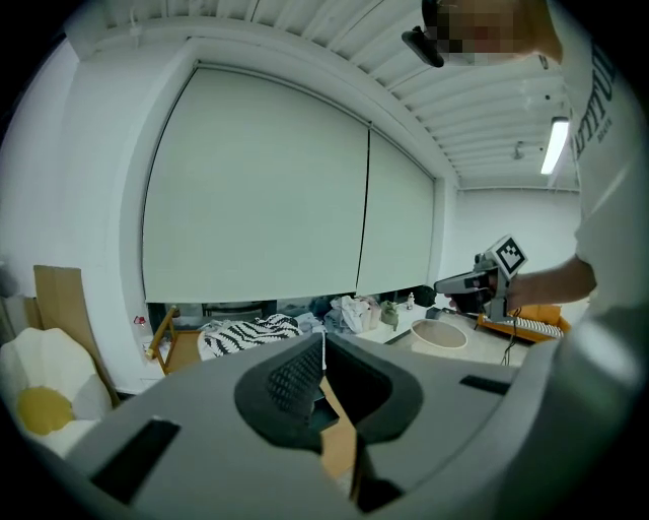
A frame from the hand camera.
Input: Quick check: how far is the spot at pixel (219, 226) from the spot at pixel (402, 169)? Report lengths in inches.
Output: A string stretched from the spot at pixel (219, 226) to the spot at pixel (402, 169) would measure 86.2 inches.
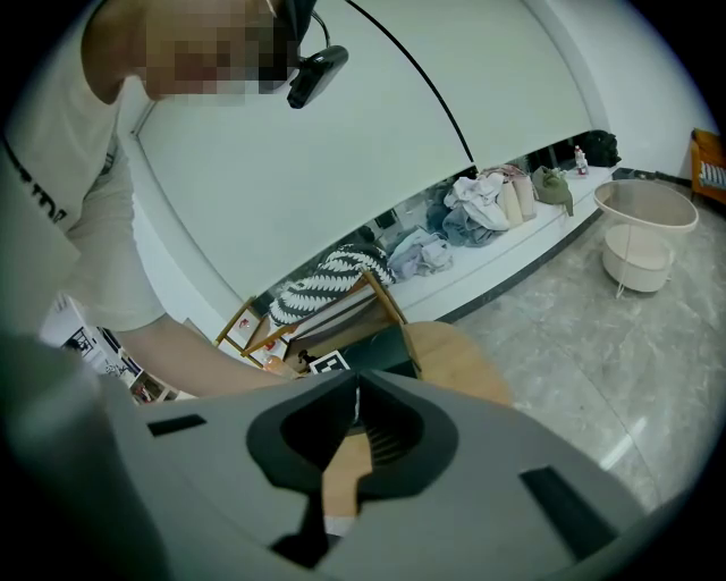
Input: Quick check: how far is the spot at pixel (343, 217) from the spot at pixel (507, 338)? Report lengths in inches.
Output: A string stretched from the spot at pixel (343, 217) to the spot at pixel (507, 338) would measure 44.7 inches.
